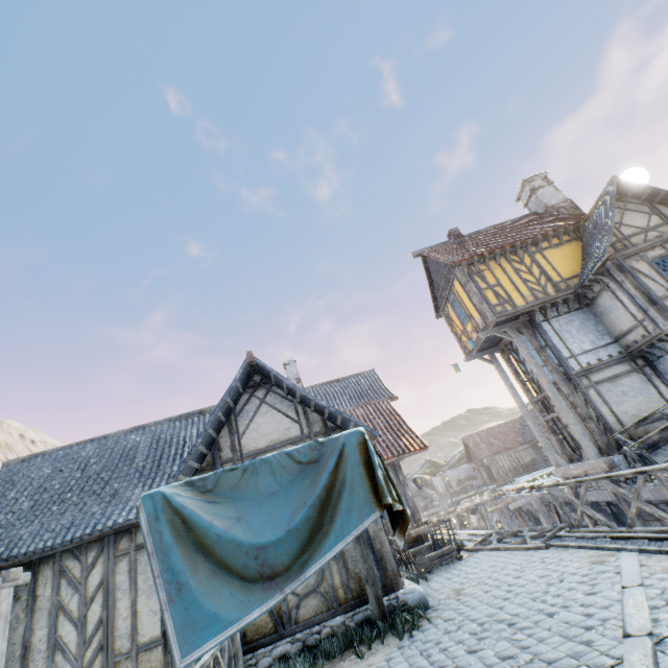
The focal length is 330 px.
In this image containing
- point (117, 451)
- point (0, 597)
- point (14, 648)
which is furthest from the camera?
point (117, 451)

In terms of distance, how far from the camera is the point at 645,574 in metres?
4.87

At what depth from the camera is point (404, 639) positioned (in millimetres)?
5641

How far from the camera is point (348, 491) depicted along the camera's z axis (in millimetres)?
4531

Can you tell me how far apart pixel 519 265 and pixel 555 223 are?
10.4ft

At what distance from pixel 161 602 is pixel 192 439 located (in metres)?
6.32

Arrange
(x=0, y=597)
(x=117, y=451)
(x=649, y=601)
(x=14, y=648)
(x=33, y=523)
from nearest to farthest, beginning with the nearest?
(x=649, y=601) → (x=0, y=597) → (x=14, y=648) → (x=33, y=523) → (x=117, y=451)

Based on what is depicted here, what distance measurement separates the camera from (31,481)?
9.05 metres

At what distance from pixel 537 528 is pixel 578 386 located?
6357 mm

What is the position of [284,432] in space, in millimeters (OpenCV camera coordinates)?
(-1297, 2579, 8734)

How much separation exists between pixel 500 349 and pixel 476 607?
1308 centimetres

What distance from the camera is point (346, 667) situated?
17.6 feet

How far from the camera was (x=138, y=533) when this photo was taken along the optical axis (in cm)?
760

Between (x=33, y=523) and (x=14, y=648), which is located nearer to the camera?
(x=14, y=648)

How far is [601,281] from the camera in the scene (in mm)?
12961

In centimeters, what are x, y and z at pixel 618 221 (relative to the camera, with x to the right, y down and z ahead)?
(1116, -440, 1310)

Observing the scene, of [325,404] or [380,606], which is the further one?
[325,404]

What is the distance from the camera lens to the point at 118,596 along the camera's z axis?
23.0 ft

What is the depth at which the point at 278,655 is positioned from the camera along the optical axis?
6.14 m

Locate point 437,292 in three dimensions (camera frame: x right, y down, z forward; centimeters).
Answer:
(574, -228, 1847)

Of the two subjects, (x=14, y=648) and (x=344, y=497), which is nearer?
(x=344, y=497)

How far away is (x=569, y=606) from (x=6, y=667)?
10.1 meters

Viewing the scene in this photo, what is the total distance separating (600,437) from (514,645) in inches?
420
